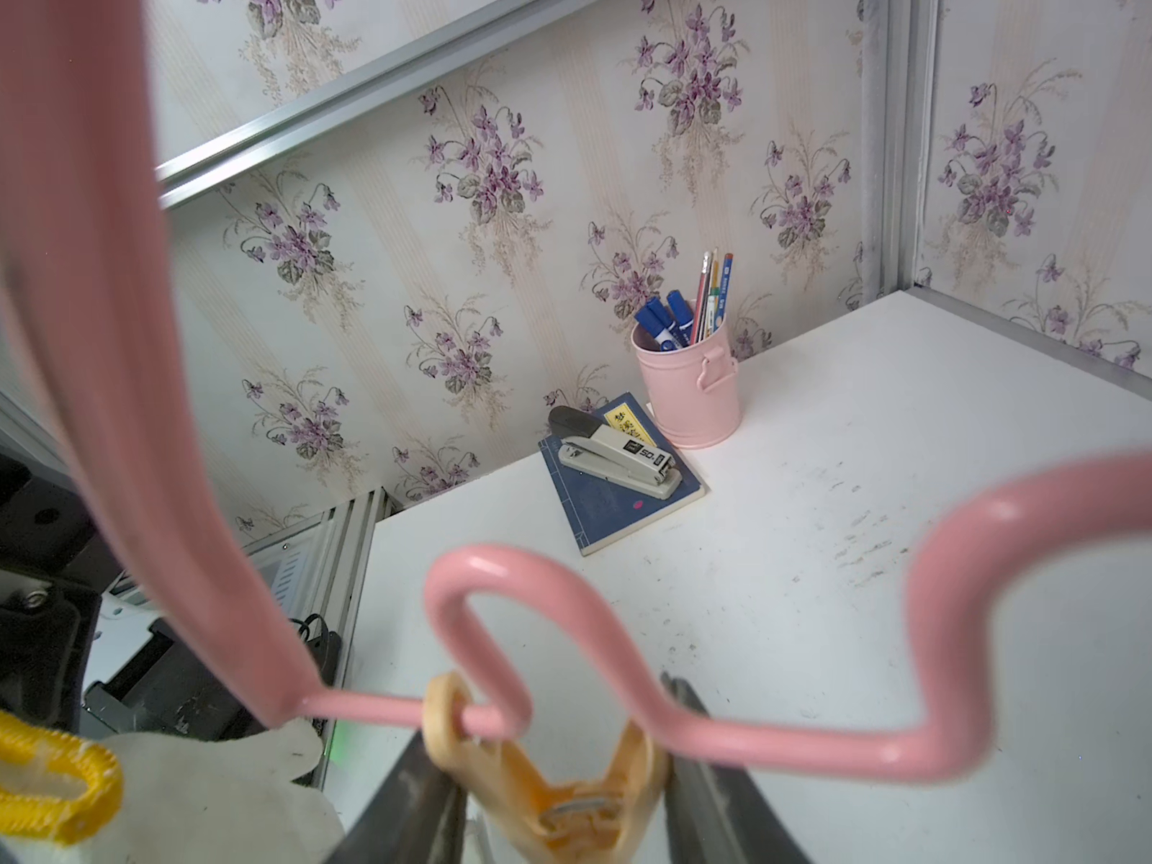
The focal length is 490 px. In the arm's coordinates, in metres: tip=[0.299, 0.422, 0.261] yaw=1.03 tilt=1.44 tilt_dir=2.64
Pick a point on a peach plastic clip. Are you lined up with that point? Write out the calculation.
Peach plastic clip: pixel (584, 823)
Where the gripper would land, going straight down: (560, 706)
Error right in the image ≈ 0.000 m
Error up in the image ≈ -0.014 m
Image right, in the arm's axes = (cos(yaw), sin(yaw)) = (cos(1.03), sin(1.03)) = (0.515, 0.857)
Image up, in the arm's axes = (-sin(yaw), cos(yaw)) = (-0.857, 0.515)
Move = error right × image right + error up × image up = 0.000 × (0.515, 0.857) + (-0.014) × (-0.857, 0.515) = (0.012, -0.007) m
New position = tip + move = (0.299, 0.422) + (0.012, -0.007) = (0.311, 0.415) m
Distance to move = √(0.012² + (-0.007)²) = 0.014 m
Lined up (within 0.02 m)? 0.014 < 0.02, so yes
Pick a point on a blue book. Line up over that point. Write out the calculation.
Blue book: pixel (608, 511)
Where the gripper would land, going straight down: (560, 706)
Error right in the image ≈ -0.032 m (as if seen from straight overhead; perspective puts the point's pixel right of the landing spot)
Error up in the image ≈ 0.299 m
Image right, in the arm's axes = (cos(yaw), sin(yaw)) = (cos(1.03), sin(1.03)) = (0.515, 0.857)
Image up, in the arm's axes = (-sin(yaw), cos(yaw)) = (-0.857, 0.515)
Move = error right × image right + error up × image up = -0.032 × (0.515, 0.857) + 0.299 × (-0.857, 0.515) = (-0.273, 0.127) m
New position = tip + move = (0.299, 0.422) + (-0.273, 0.127) = (0.026, 0.549) m
Distance to move = √((-0.273)² + 0.127²) = 0.301 m
Already lined up (within 0.02 m)? 0.301 ≥ 0.02, so no
